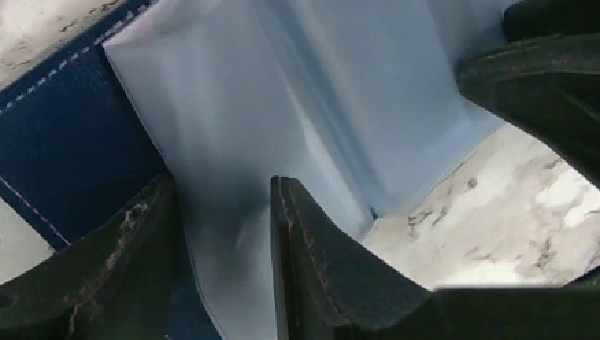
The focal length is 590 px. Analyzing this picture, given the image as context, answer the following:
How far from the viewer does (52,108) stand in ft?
0.44

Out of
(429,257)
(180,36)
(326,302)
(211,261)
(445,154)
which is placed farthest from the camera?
(429,257)

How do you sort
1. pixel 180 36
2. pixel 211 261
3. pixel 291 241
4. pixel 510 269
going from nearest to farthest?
pixel 291 241
pixel 180 36
pixel 211 261
pixel 510 269

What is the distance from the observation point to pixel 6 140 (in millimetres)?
133

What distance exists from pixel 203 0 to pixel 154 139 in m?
0.04

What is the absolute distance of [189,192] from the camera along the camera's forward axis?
15.0 centimetres

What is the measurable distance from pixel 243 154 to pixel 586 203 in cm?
15.9

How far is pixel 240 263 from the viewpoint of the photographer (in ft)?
0.54

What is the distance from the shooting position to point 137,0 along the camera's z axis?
135 millimetres

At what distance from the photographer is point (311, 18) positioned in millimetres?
149

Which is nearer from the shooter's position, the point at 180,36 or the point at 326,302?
the point at 326,302

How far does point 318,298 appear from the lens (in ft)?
0.25

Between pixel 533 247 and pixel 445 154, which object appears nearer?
pixel 445 154

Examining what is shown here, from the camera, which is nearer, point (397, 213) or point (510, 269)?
point (397, 213)

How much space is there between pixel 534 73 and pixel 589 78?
0.53 inches

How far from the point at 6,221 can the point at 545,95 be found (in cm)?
14.0

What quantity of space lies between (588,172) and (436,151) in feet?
0.14

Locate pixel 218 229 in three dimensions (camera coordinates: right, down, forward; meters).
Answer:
(-0.022, 0.015, 0.157)

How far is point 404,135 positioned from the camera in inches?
6.91

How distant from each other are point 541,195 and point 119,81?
166 mm

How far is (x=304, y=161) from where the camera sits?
0.16 meters

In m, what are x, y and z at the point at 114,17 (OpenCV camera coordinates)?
(-0.044, -0.036, 0.134)

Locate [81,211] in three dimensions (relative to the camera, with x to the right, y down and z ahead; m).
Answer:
(-0.055, 0.010, 0.147)
